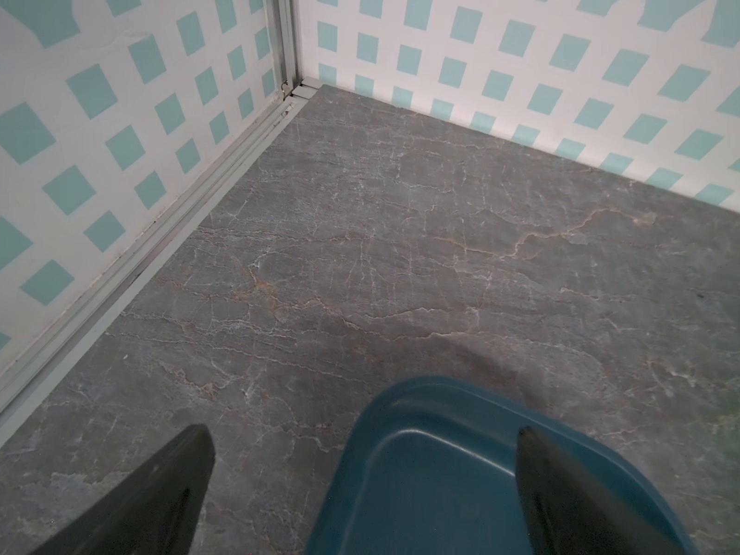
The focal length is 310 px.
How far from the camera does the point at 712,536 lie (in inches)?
8.08

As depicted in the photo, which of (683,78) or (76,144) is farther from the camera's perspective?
(683,78)

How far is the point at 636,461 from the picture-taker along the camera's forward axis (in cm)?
22.2

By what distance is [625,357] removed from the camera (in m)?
0.26

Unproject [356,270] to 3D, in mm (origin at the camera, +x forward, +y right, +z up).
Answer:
(279, -13, 6)

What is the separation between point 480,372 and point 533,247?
0.471ft

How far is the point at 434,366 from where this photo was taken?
241 millimetres

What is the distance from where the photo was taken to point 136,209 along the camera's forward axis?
0.31m

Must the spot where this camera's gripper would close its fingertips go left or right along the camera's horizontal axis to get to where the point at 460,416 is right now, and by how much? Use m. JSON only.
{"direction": "right", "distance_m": 0.063}

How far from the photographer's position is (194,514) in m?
0.09

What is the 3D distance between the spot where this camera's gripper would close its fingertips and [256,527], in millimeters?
136

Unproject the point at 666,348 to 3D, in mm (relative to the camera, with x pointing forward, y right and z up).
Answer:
(270, 250, -56)

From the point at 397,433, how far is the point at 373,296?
10.1cm

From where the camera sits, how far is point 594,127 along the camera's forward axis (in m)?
0.40

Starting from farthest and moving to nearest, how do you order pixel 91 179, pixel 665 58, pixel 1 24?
pixel 665 58
pixel 91 179
pixel 1 24

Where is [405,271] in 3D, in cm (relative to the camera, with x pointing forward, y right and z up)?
(28.4, 3.2, 0.6)

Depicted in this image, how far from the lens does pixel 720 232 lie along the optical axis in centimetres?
35.2

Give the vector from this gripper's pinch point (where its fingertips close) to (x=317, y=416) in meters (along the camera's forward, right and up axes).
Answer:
(0.119, -0.033, -0.041)

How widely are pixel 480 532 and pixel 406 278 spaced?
0.17 m

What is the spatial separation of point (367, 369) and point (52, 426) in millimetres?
207

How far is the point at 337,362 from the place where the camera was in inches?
9.25

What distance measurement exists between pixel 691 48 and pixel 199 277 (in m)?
0.52

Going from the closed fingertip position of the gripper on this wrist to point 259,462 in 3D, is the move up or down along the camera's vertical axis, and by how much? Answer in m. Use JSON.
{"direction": "down", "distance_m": 0.061}

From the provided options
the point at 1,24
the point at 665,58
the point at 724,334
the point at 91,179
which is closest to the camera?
the point at 1,24

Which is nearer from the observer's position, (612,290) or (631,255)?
(612,290)

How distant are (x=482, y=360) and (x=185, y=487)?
215 millimetres

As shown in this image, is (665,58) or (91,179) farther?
(665,58)
